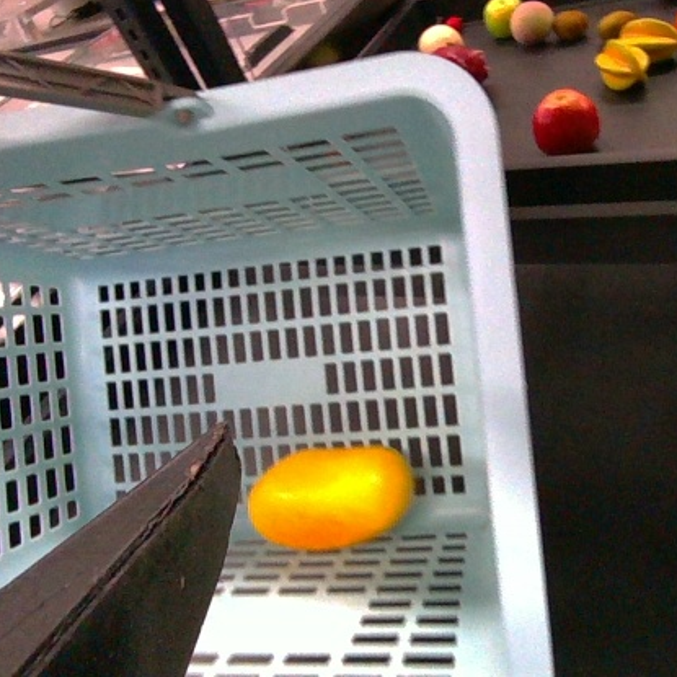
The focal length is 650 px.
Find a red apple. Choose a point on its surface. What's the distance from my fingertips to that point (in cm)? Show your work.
Where the fingertips would meet: at (487, 439), depth ~ 10.0 cm
Red apple: at (568, 115), depth ~ 88.7 cm
Forward = object depth - fingertip depth = 88.7 - 10.0 = 78.7 cm
Right of the fingertips ~ 17.3 cm
Down from the fingertips ~ -26.7 cm
Total distance = sqrt(forward**2 + right**2 + down**2) = sqrt(78.7**2 + 17.3**2 + (-26.7)**2) = 84.9 cm
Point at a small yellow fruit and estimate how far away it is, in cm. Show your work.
Position in the image: (325, 498)
Edges: (248, 503), (412, 495)
Apparent size = sqrt((412 - 248)**2 + (503 - 495)**2) = 164 px
True size ~ 10.6 cm
Depth = focal length * true size / apparent size = 650 * 10.6 / 164 = 42.0 cm
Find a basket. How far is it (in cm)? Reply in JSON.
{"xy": [274, 260], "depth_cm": 46.1}
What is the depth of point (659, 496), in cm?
52.5
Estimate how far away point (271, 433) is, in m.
0.462
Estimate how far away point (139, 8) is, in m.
0.758
